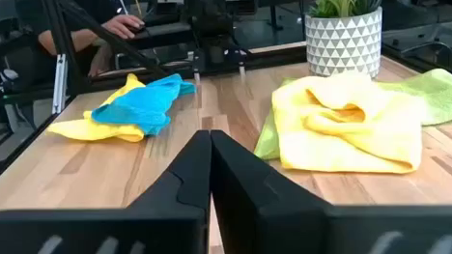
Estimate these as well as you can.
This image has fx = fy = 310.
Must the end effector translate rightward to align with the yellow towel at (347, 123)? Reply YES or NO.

YES

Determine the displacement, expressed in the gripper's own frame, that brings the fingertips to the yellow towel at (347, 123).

right 21.2 cm, then down 13.4 cm, then forward 28.2 cm

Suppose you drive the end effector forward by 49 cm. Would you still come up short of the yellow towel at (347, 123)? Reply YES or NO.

NO

